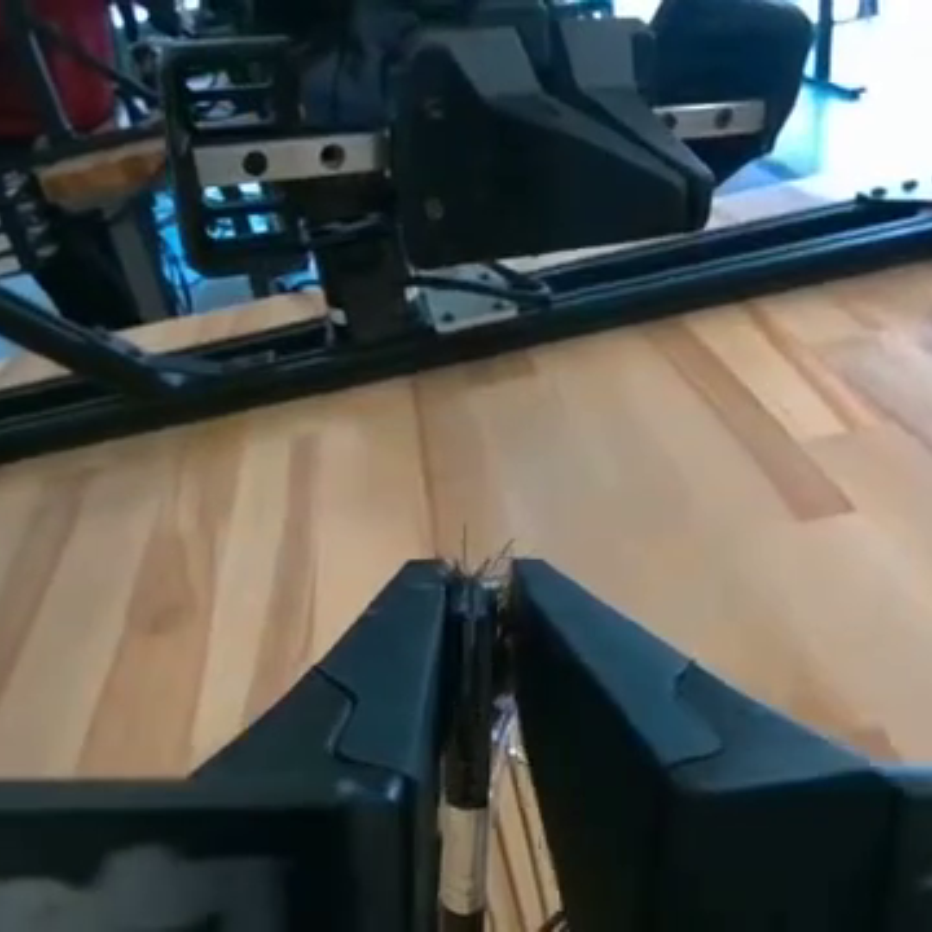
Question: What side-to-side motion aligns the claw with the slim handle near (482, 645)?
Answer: 2 millimeters left

